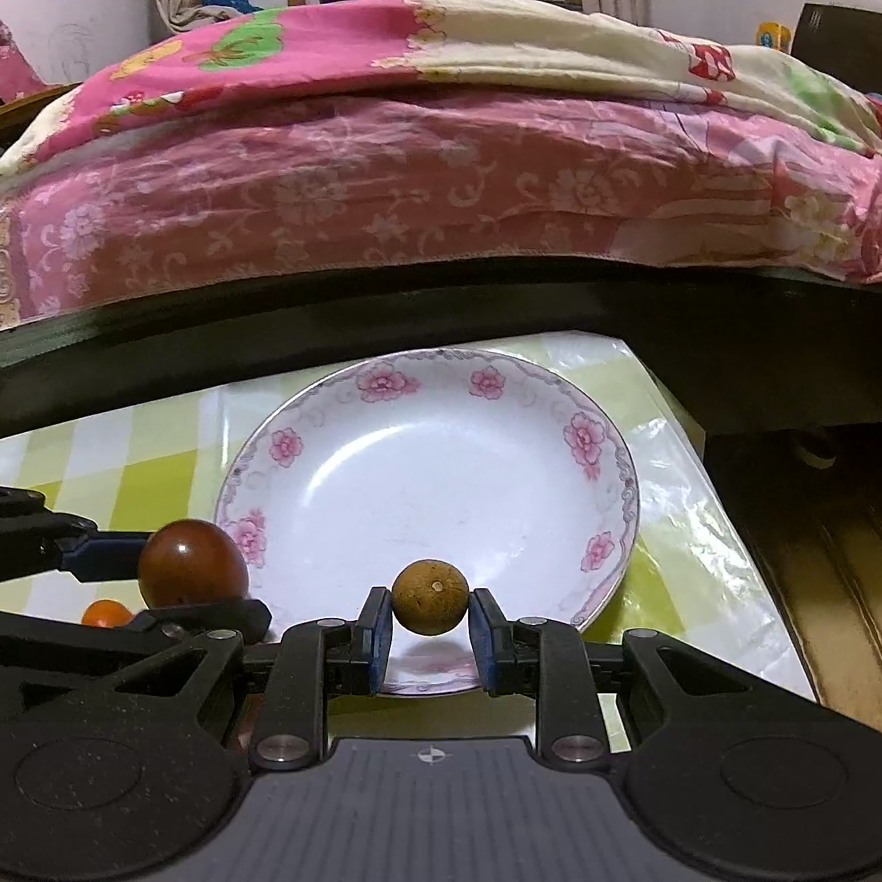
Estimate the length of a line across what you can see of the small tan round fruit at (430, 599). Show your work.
Physical size ≈ 2.2 cm
Endpoints: (430, 560), (430, 635)
Size in the image = 635 - 560 = 75 px
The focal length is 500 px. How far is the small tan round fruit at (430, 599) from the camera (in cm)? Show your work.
Depth = focal length * physical size / size in the image = 500 * 2.2 / 75 = 14.7 cm
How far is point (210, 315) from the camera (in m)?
0.296
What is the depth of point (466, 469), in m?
0.249
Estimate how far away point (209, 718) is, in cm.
6.5
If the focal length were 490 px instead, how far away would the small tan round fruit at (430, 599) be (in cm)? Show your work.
Depth = focal length * physical size / size in the image = 490 * 2.2 / 75 = 14.4 cm
